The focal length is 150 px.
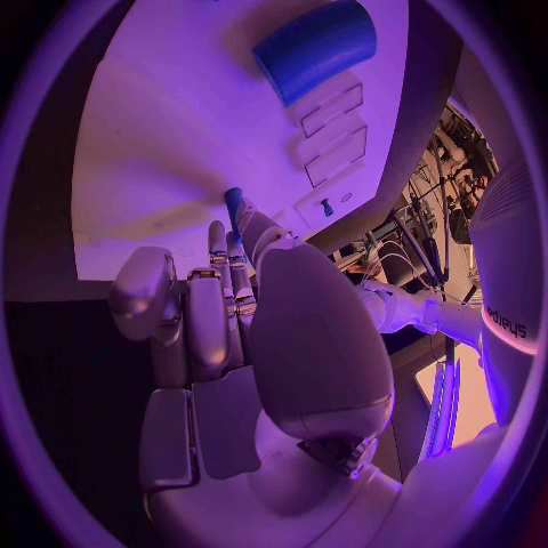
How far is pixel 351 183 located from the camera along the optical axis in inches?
7.92

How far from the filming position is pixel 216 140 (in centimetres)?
9.3

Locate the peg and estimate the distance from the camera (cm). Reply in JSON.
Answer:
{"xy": [233, 202], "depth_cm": 12.8}

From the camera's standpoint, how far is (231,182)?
133 millimetres

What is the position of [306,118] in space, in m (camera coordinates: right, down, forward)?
(0.027, -0.091, 0.089)

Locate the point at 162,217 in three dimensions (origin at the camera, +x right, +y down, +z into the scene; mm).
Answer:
(-106, -44, 126)

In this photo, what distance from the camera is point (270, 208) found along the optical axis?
196 millimetres

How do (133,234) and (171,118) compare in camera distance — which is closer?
(171,118)

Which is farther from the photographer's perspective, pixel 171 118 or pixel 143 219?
pixel 143 219

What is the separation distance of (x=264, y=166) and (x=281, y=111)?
0.047m

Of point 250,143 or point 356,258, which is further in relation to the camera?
point 356,258

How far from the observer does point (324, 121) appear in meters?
0.095

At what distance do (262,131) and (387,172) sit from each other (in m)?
0.271

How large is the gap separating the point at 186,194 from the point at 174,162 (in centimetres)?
3.2

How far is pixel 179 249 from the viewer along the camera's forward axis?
0.184m

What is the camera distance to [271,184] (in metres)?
0.158

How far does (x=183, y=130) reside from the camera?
0.075 metres

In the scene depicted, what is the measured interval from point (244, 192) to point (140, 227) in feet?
0.370
